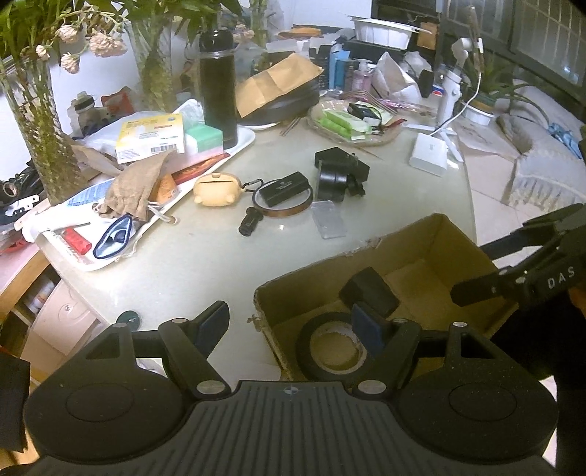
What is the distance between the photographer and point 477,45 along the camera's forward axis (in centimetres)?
35.9

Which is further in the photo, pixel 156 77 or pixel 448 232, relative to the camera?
pixel 156 77

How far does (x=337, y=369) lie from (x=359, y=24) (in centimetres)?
105.9

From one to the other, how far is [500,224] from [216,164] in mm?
1381

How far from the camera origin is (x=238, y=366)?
0.771 ft

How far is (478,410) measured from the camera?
4.3 cm

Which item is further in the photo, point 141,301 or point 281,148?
point 281,148

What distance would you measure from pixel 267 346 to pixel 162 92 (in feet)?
1.672

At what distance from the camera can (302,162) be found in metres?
0.485

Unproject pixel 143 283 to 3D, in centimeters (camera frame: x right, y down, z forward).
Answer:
(-17.8, 4.8, 29.4)

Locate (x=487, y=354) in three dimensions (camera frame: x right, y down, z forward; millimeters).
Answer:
(65, 36, 66)

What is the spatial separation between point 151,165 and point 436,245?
0.379 meters

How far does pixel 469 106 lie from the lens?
1242mm

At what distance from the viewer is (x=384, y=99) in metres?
0.686

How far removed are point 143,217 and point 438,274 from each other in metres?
0.372

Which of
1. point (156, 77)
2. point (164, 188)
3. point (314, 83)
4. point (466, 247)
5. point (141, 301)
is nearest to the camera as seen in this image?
point (466, 247)

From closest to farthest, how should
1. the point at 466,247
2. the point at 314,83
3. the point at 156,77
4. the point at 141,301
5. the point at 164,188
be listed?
the point at 466,247, the point at 141,301, the point at 164,188, the point at 156,77, the point at 314,83

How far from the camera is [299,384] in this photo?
62mm

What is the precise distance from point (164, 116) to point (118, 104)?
1.408 ft

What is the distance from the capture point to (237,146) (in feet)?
1.642

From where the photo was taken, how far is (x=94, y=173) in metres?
0.425

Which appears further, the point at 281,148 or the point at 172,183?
the point at 281,148

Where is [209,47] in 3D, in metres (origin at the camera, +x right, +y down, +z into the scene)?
(-0.137, -0.334, 0.361)
